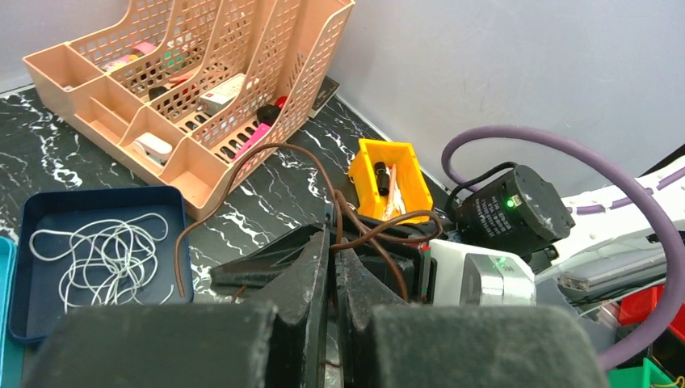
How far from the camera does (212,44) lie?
1.883ft

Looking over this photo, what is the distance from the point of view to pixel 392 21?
0.700 m

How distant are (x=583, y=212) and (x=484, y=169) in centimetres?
46.1

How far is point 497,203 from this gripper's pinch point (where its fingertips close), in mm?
140

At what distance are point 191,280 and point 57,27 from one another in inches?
18.56

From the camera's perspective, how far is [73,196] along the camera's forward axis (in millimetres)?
461

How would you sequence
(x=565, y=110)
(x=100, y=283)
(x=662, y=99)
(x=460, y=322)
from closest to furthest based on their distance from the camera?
(x=460, y=322) < (x=100, y=283) < (x=662, y=99) < (x=565, y=110)

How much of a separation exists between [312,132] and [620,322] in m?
0.814

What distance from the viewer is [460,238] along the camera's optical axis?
0.839 ft

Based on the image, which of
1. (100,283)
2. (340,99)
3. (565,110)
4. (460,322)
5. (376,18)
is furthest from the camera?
(340,99)

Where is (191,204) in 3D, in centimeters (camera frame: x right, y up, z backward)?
(-21.5, -1.0, -51.8)

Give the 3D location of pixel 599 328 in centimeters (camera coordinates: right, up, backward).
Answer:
(57.4, -28.6, -75.1)

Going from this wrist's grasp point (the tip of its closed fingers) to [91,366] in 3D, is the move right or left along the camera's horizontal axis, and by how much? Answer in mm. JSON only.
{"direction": "left", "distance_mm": 19}

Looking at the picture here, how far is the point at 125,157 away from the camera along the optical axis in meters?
0.529

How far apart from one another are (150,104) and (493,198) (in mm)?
507

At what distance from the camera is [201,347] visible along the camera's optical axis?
0.101ft

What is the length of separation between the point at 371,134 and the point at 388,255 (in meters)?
0.636

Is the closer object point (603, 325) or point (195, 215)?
point (195, 215)

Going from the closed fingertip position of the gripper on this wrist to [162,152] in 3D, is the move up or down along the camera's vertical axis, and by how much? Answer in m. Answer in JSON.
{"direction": "up", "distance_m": 0.085}

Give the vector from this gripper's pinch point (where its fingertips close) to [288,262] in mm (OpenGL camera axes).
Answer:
(-29, -25, -79)

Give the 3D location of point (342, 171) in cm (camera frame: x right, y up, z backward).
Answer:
(1.4, 5.2, -71.6)

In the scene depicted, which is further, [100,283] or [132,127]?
[132,127]

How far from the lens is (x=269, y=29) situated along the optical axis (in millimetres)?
534

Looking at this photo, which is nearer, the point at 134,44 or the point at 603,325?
the point at 134,44

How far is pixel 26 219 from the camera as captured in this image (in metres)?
0.424

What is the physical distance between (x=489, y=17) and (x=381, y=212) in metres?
0.385

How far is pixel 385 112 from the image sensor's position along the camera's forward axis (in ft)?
2.720
